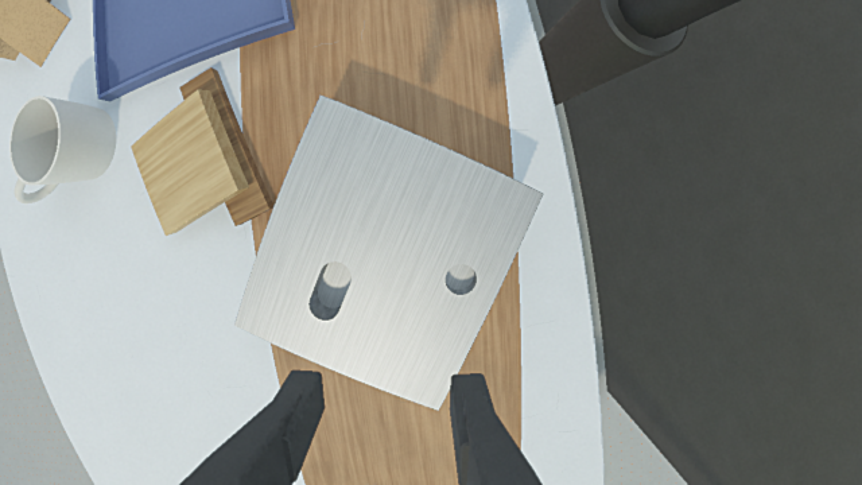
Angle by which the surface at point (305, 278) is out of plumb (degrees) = 90
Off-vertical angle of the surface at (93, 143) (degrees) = 1
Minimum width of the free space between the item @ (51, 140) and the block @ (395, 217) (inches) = 7.4
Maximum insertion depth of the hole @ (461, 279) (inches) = 0.5
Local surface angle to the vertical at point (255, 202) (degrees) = 90
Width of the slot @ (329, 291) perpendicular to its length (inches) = 0.8
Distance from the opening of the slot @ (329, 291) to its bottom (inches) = 1.1
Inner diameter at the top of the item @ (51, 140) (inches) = 2.7
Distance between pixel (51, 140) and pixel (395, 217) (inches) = 13.4
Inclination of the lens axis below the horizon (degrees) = 81
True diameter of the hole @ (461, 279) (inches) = 0.8
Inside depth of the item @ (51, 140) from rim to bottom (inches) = 2.9
